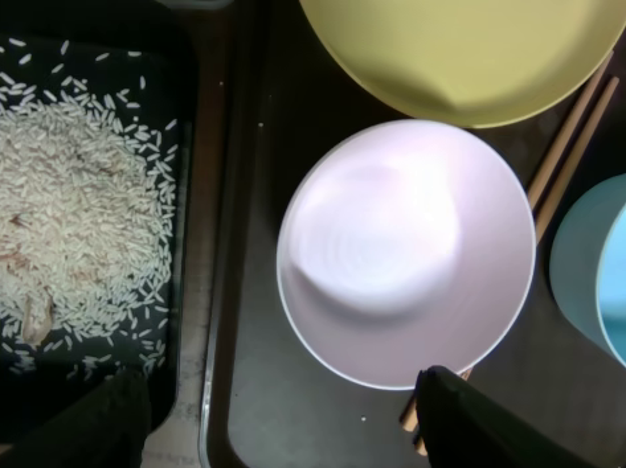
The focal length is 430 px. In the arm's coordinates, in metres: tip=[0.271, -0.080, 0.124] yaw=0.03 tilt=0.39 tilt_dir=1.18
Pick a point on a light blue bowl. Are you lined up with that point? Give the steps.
Light blue bowl: at (625, 257)
Spot straight below the gripper: (237, 277)
Offset right in the picture ≈ 0.230 m
Offset up in the picture ≈ 0.008 m
Picture right, in the arm's axes = (cos(yaw), sin(yaw)) = (cos(0.03), sin(0.03)) = (1.000, 0.030)
Picture up, in the arm's axes = (-sin(yaw), cos(yaw)) = (-0.030, 1.000)
Move = offset right · picture right + offset up · picture up = 0.230 · (1.000, 0.030) + 0.008 · (-0.030, 1.000) = (0.230, 0.015) m
Goal = tip + move = (0.271, -0.080) + (0.230, 0.015) = (0.501, -0.065) m
Distance to move = √(0.230² + 0.015²) = 0.230 m
Lined up (within 0.02 m)? 0.230 ≥ 0.02, so no
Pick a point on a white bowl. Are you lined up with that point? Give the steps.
White bowl: at (406, 245)
Spot straight below the gripper: (237, 277)
Offset right in the picture ≈ 0.091 m
Offset up in the picture ≈ 0.016 m
Picture right, in the arm's axes = (cos(yaw), sin(yaw)) = (cos(0.03), sin(0.03)) = (1.000, 0.030)
Picture up, in the arm's axes = (-sin(yaw), cos(yaw)) = (-0.030, 1.000)
Move = offset right · picture right + offset up · picture up = 0.091 · (1.000, 0.030) + 0.016 · (-0.030, 1.000) = (0.091, 0.019) m
Goal = tip + move = (0.271, -0.080) + (0.091, 0.019) = (0.362, -0.061) m
Distance to move = √(0.091² + 0.019²) = 0.093 m
Lined up (within 0.02 m)? 0.093 ≥ 0.02, so no
